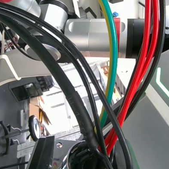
Give the depth of the spot at pixel [161, 167] relative to the camera. Reply in plain English.
Answer: Close to 165 millimetres.
Using depth, how far is the spot at pixel [17, 88] from the spot at pixel [147, 117]? Reply in plain English.
Answer: approx 2569 millimetres
Need the closer of the spot at pixel [54, 96] and the spot at pixel [147, 117] to the camera. Reply in plain English.
Answer: Closer: the spot at pixel [147, 117]
Estimate, in the real 3D scene, the distance from the spot at pixel [158, 155] to the spot at pixel [154, 156]. Reply in plain English.
Answer: Roughly 4 millimetres.
What's the distance from my viewpoint to the spot at pixel [158, 155]? Reply in plain English.
Answer: 173 millimetres or so.
How far back from the lens is the spot at pixel [17, 73]? Reply in plain English.
Answer: The depth is 1223 millimetres.
distance camera the spot at pixel [17, 88]
Reply in plain English.
Answer: That's 2536 millimetres.
Distance of the spot at pixel [154, 156] from the lens? Reply in plain English.
Answer: The depth is 174 millimetres.
